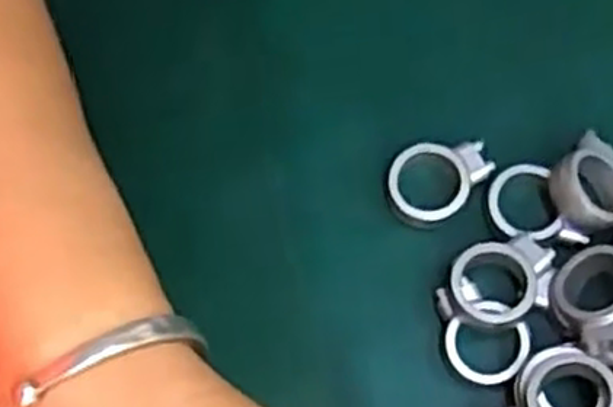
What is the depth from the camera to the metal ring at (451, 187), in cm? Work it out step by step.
Edges: (385, 173), (494, 172)
Physical span across the line of sight ~ 3.4 cm
Span in the image = sqrt((494 - 385)**2 + (173 - 172)**2) = 109 px
Focal length ~ 990 px
Depth = focal length * physical span / span in the image = 990 * 3.4 / 109 = 30.9 cm
